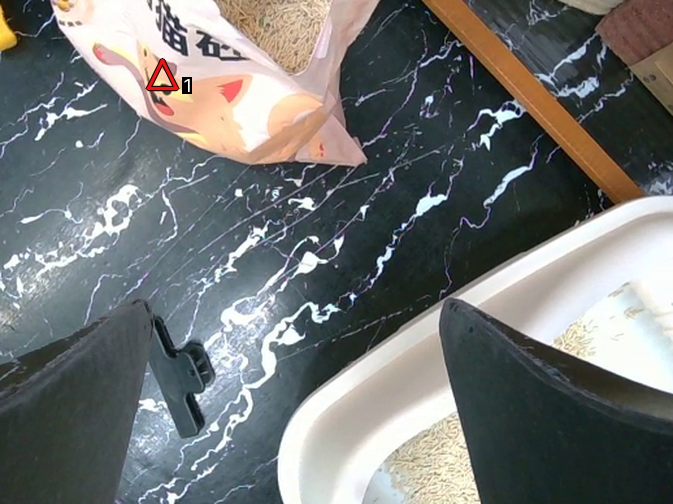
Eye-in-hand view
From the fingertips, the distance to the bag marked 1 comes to 0.190 m.
